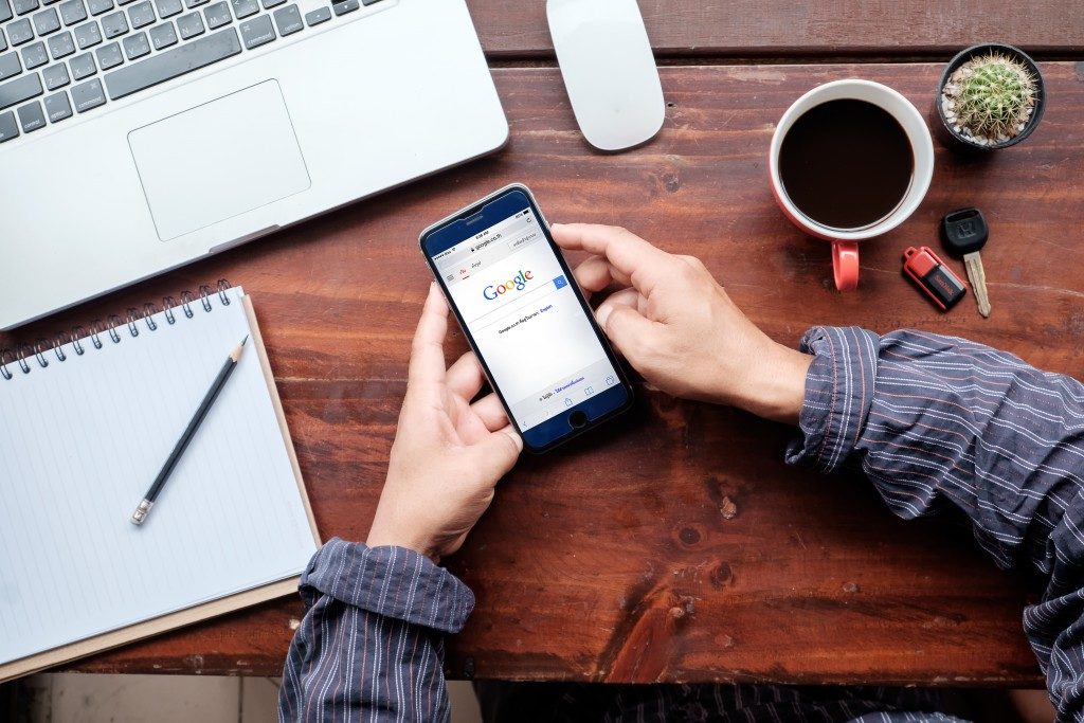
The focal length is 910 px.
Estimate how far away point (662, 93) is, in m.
0.56
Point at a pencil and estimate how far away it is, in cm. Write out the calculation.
Pixel: (187, 436)
Edge pixels: (133, 523), (246, 336)
Size in pixels = √((246 − 133)² + (523 − 336)²) = 218 px
True size ≈ 13.5 cm
Depth = focal length × true size ÷ size in pixels = 910 × 13.5 ÷ 218 = 56.4 cm
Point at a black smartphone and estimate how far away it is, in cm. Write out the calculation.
Pixel: (526, 319)
Edge pixels: (469, 206), (584, 430)
Size in pixels = √((584 − 469)² + (430 − 206)²) = 252 px
True size ≈ 15.2 cm
Depth = focal length × true size ÷ size in pixels = 910 × 15.2 ÷ 252 = 54.9 cm
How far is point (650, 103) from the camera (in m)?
0.56
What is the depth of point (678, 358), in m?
0.52
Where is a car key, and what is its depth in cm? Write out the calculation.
Pixel: (969, 246)
Edge pixels: (959, 210), (987, 317)
Size in pixels = √((987 − 959)² + (317 − 210)²) = 111 px
True size ≈ 6.6 cm
Depth = focal length × true size ÷ size in pixels = 910 × 6.6 ÷ 111 = 54.1 cm
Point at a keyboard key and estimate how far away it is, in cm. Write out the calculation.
Pixel: (173, 62)
Edge pixels: (106, 87), (237, 39)
Size in pixels = √((237 − 106)² + (87 − 39)²) = 140 px
True size ≈ 8.4 cm
Depth = focal length × true size ÷ size in pixels = 910 × 8.4 ÷ 140 = 54.6 cm
